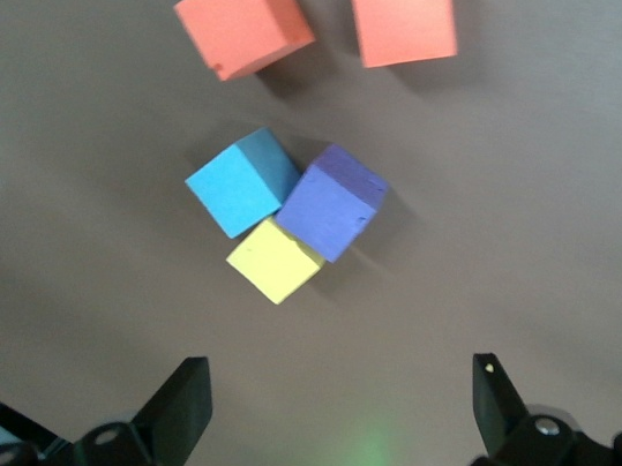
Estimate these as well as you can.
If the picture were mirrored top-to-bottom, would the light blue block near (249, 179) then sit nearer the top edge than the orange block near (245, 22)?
Yes

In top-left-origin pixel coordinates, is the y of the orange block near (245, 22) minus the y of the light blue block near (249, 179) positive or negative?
Negative

